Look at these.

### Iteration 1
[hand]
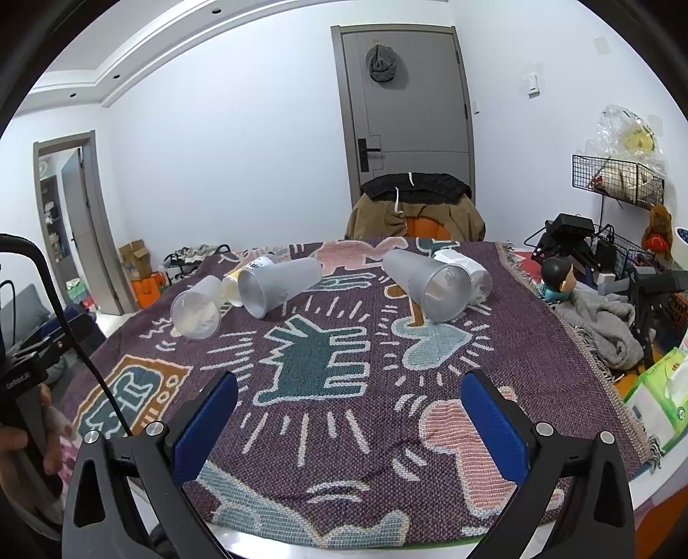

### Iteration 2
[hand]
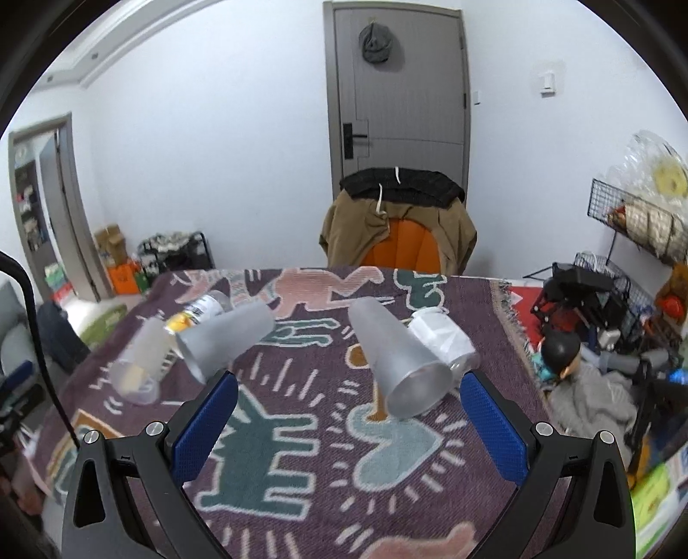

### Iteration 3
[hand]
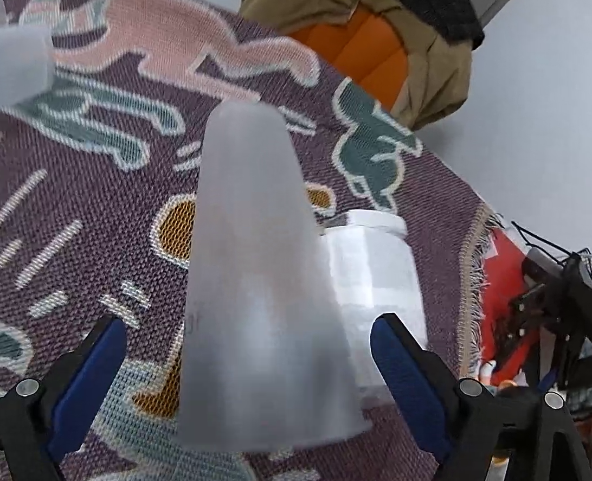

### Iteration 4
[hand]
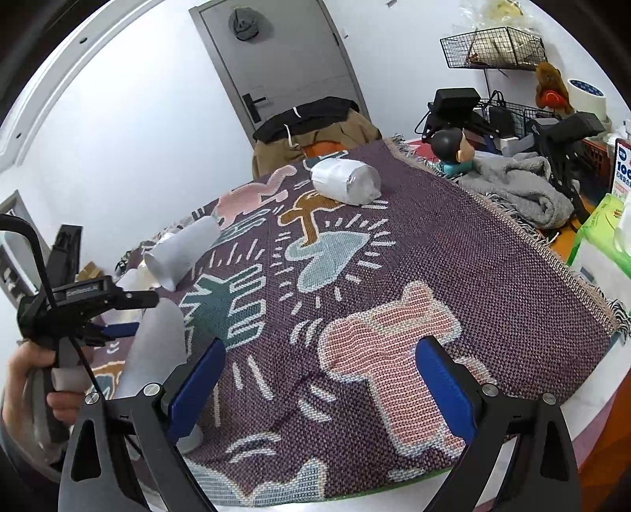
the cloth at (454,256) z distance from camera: 0.21 metres
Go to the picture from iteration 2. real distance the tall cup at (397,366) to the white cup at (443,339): 0.08 metres
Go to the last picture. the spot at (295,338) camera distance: 0.21 metres
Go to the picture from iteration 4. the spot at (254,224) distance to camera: 0.44 metres
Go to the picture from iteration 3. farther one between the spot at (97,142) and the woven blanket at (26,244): the spot at (97,142)
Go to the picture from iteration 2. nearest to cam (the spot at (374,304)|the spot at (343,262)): the spot at (374,304)
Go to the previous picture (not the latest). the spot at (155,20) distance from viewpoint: 0.24 metres
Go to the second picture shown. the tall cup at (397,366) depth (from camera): 0.27 metres
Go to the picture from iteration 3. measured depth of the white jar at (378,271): 0.17 metres
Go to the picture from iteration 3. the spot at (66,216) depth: 0.16 metres
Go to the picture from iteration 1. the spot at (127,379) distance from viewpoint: 0.30 metres
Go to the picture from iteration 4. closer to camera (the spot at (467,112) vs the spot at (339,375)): the spot at (339,375)
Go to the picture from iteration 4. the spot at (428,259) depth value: 0.22 metres
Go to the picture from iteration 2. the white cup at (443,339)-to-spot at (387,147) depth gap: 1.14 metres
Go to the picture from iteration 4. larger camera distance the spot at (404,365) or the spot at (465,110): the spot at (465,110)
